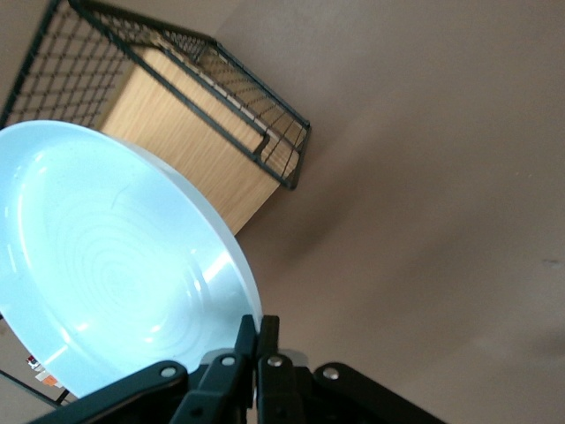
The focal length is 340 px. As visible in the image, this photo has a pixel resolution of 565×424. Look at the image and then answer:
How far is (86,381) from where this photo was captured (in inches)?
8.06

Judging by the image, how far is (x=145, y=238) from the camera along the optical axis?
0.174 metres

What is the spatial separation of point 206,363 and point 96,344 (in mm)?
130

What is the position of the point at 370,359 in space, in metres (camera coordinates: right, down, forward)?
(0.141, 0.242, 0.561)

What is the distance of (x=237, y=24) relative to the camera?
0.394 m

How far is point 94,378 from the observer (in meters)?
0.207

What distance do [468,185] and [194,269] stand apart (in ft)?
1.279

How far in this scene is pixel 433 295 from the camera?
50.2cm

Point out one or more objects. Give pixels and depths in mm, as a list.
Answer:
- plate [106,275]: 194 mm

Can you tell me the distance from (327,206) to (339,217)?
0.024m

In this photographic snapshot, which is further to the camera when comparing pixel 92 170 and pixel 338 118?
pixel 338 118

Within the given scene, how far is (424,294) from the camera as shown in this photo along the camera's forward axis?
503mm

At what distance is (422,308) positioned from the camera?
513 mm

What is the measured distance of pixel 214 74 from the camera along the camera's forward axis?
0.378 metres

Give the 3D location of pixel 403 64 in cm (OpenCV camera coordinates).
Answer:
(13.6, -17.2, 39.1)

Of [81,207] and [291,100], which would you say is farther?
[291,100]

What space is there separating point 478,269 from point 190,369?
0.434 m

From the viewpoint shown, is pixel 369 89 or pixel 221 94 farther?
pixel 369 89
